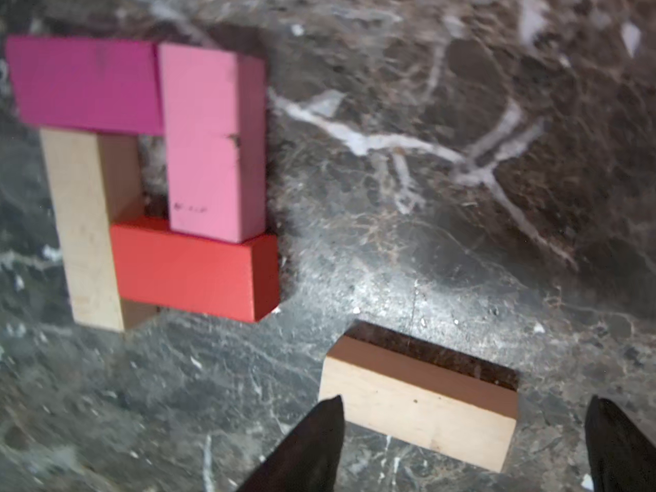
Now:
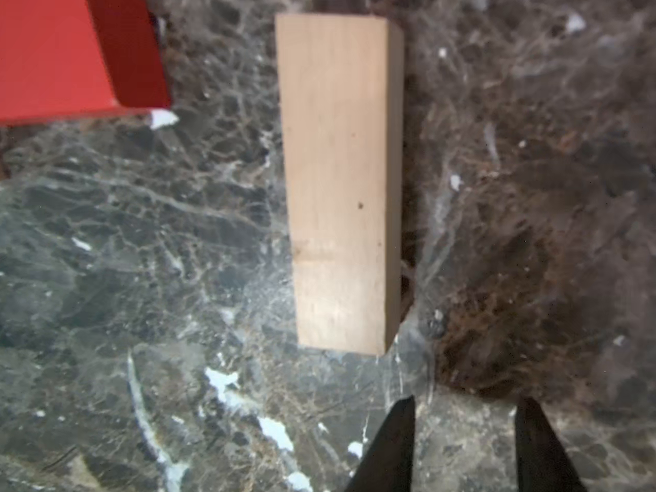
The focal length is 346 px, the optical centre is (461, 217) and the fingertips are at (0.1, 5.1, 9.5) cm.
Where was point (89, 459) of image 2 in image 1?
out of view
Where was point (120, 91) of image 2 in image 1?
[256, 313]
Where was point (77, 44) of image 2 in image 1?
[239, 288]
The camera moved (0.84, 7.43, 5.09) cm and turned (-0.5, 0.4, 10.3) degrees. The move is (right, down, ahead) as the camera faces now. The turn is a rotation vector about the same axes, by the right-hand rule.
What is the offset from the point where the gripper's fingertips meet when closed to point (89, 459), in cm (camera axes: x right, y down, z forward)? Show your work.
Same point in image 1: out of view, so can't triangulate
Depth ~ 13.2 cm
Right of the camera ~ -14.3 cm
Down from the camera ~ 8.6 cm
Offset = (right, down, depth) - fingertips = (-14.3, 8.6, 13.2) - (0.1, 5.1, 9.5) = (-14.4, 3.5, 3.7) cm
Between the fingers? no
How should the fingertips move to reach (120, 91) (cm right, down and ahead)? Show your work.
Same point in image 1: (256, 313)
Lens distortion: small
With the camera's turn undone = (256, 313) rotated by (0.5, -0.4, -10.3) degrees = (274, 345)
Shift in y = 345 - 91 = 254 px
Pixels from centre = 345 - 217 = 128 px
Depth = (focal length * move down - pixels from centre * move ahead) / shift = (346 * 7.43 - 128 * 5.09) / 254 = (2570.78 - 651.52) / 254 = 1919.26 / 254 = 7.6 cm
Right of the camera ~ -7.5 cm
Down from the camera ~ -2.6 cm
Offset = (right, down, depth) - fingertips = (-7.5, -2.6, 7.6) - (0.1, 5.1, 9.5) = (-7.6, -7.7, -1.9) cm
Between the fingers? no
